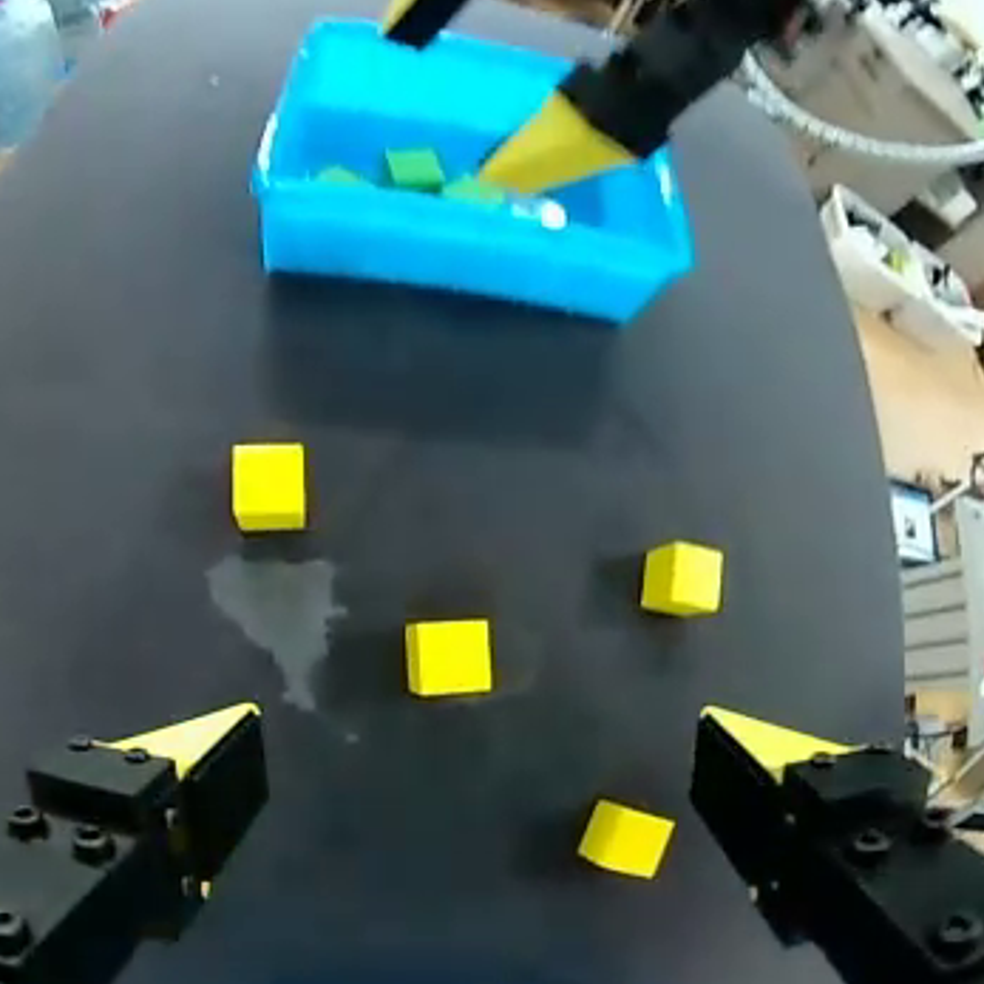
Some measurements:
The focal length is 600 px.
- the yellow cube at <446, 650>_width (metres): 0.033
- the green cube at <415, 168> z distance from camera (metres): 0.297
